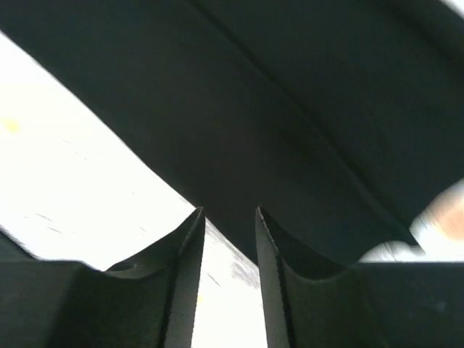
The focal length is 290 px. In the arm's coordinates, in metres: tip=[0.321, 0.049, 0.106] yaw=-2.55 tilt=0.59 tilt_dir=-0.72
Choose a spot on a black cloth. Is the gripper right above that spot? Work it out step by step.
Black cloth: at (313, 110)
Going straight down, the gripper lands at: (250, 165)
Gap right in the picture ≈ 0.048 m
Gap up in the picture ≈ 0.046 m
Picture right, in the arm's axes = (cos(yaw), sin(yaw)) = (cos(-2.55), sin(-2.55)) = (-0.830, -0.558)
Picture up, in the arm's axes = (-sin(yaw), cos(yaw)) = (0.558, -0.830)
Move = gap right * picture right + gap up * picture up = 0.048 * (-0.830, -0.558) + 0.046 * (0.558, -0.830) = (-0.014, -0.065) m
Goal = tip + move = (0.321, 0.049) + (-0.014, -0.065) = (0.307, -0.016) m
Distance to move = sqrt((-0.014)^2 + (-0.065)^2) = 0.066 m
Lined up (within 0.02 m)? 0.066 >= 0.02, so no
